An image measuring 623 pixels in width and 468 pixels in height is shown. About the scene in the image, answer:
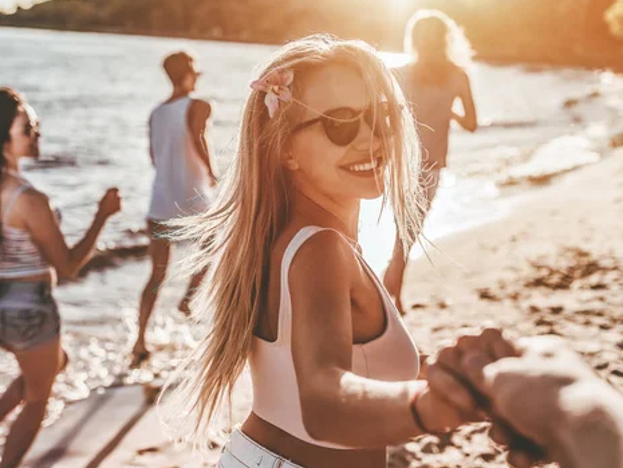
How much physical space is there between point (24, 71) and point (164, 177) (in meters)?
41.8

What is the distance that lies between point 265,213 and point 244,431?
0.56m

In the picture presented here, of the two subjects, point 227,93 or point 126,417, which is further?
point 227,93

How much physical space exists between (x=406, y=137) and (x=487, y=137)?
23683 millimetres

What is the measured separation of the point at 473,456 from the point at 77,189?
13126mm

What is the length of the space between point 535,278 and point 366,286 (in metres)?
5.99

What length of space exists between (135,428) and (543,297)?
394cm

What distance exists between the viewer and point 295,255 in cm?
149

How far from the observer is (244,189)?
69.5 inches

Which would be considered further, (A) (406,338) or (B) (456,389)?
(A) (406,338)

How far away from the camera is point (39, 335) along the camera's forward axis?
3.40m

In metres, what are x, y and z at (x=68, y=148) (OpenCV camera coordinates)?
(-7.30, -2.58, 20.75)

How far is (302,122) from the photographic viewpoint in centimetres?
171

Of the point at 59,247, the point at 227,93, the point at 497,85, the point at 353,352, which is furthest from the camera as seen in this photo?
the point at 497,85

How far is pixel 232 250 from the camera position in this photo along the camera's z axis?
5.77ft

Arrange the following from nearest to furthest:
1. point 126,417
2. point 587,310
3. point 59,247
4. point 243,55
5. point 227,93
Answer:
point 59,247 → point 126,417 → point 587,310 → point 227,93 → point 243,55

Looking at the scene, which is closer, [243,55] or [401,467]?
[401,467]

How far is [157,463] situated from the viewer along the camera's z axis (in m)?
4.09

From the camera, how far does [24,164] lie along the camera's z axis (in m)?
17.6

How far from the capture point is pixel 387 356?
64.7 inches

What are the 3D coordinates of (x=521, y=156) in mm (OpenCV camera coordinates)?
(5999, -2215, 19638)

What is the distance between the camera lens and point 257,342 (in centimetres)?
167

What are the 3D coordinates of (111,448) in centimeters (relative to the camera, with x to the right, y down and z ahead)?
(-125, 135, 430)
